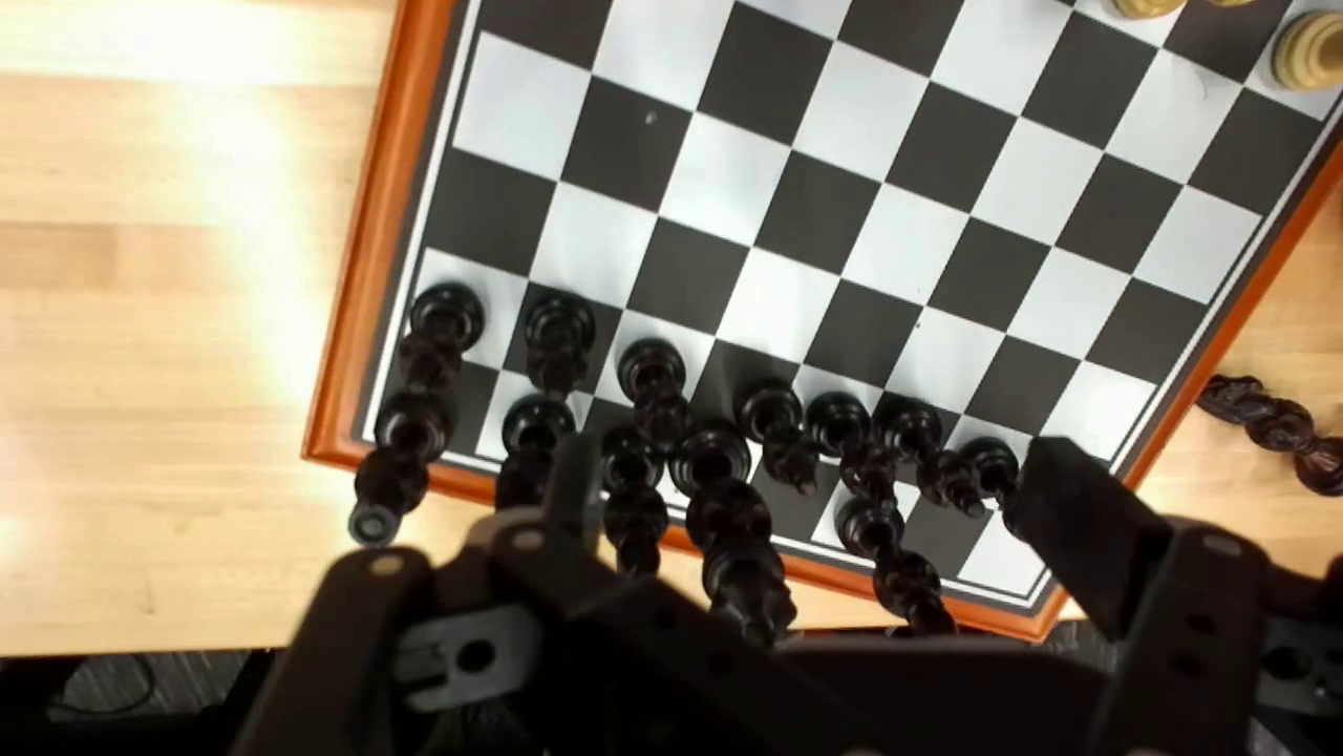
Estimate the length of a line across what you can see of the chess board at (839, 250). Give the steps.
Physical span ~ 38.5 cm
Edge pixels: (350, 250), (1288, 250)
Span in the image = 1288 - 350 = 938 px
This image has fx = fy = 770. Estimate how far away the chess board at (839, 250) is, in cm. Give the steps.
Depth = focal length * physical span / span in the image = 770 * 38.5 / 938 = 31.6 cm
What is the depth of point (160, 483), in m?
0.34
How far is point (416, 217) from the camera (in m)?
0.29
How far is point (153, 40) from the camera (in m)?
0.28
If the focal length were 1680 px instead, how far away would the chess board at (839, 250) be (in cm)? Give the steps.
Depth = focal length * physical span / span in the image = 1680 * 38.5 / 938 = 69.0 cm
